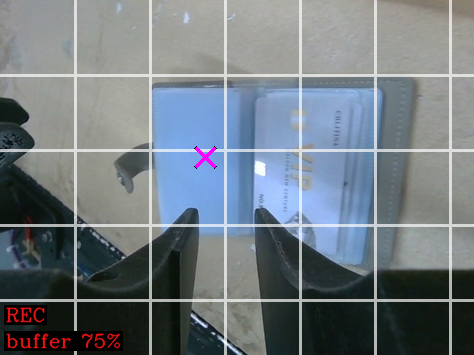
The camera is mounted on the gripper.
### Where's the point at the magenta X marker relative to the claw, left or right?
left

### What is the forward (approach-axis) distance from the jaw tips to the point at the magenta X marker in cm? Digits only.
5.4

